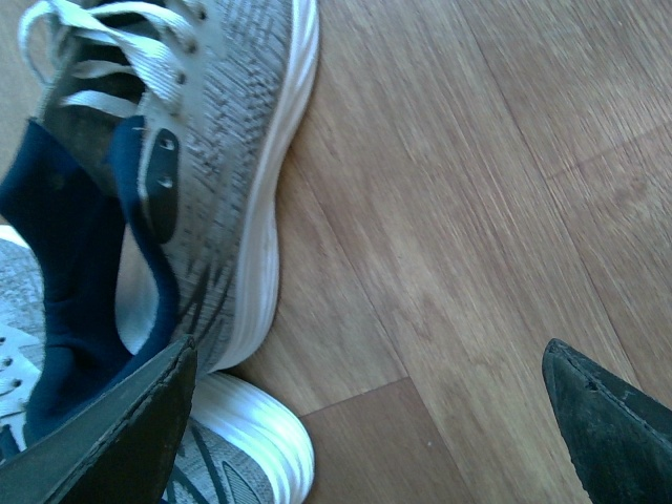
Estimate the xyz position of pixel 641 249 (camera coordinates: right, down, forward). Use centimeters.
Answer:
(14.6, -0.4, 19.8)

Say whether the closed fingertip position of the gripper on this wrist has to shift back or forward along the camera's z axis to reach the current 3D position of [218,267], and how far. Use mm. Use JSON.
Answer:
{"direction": "forward", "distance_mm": 77}

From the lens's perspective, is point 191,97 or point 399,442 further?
point 399,442

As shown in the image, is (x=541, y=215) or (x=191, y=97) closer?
(x=191, y=97)

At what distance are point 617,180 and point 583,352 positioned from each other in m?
0.087

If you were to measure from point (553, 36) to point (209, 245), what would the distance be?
0.180 metres

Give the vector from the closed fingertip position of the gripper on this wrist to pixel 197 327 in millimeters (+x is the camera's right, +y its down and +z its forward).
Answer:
(-65, 7, 74)

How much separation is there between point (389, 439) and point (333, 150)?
16.9cm

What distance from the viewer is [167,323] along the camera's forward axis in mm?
158

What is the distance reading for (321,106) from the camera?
219 mm

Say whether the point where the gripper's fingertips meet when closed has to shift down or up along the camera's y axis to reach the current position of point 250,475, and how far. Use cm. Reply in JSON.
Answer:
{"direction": "down", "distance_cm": 8.6}

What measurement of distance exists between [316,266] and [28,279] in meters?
0.160

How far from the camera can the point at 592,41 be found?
187 mm

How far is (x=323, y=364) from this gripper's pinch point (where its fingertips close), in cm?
15.2

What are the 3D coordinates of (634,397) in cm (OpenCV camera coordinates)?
(5.6, 2.6, 7.8)

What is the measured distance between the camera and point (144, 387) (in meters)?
0.076

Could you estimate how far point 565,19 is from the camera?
18.8 cm

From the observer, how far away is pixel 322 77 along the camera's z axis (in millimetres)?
217

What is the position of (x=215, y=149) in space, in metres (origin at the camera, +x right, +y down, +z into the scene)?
(-0.047, -0.042, 0.165)

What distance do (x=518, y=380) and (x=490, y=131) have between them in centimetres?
13.1

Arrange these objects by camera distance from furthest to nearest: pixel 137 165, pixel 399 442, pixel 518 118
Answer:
pixel 399 442, pixel 518 118, pixel 137 165

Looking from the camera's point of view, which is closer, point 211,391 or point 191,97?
point 191,97

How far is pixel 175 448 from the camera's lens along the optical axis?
0.088 m

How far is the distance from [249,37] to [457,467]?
24.7cm

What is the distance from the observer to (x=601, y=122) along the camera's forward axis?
0.629 feet

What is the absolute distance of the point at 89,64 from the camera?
0.155 meters

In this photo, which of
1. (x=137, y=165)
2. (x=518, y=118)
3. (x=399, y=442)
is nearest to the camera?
(x=137, y=165)
